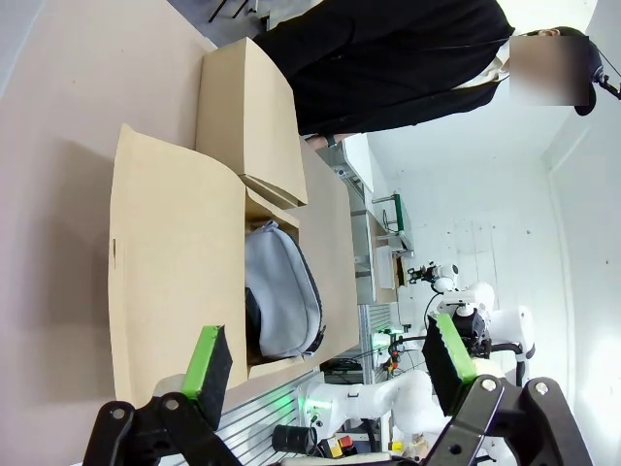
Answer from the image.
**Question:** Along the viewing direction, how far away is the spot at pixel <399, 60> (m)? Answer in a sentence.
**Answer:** In this image, the depth of the spot at pixel <399, 60> is roughly 0.692 m.

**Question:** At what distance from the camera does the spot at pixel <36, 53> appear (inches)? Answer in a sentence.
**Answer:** Relative to the camera, the spot at pixel <36, 53> sits at a depth of 9.2 in.

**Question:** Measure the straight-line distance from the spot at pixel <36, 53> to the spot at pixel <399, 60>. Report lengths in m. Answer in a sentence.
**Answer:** From the spot at pixel <36, 53> to the spot at pixel <399, 60> it is 0.685 m.

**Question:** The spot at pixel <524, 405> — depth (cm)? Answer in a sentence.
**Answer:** The spot at pixel <524, 405> lies at roughly 8.0 cm from the camera.

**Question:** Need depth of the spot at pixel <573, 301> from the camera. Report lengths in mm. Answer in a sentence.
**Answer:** The camera sees the spot at pixel <573, 301> at a depth of 2606 mm.

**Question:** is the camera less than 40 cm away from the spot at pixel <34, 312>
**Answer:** yes

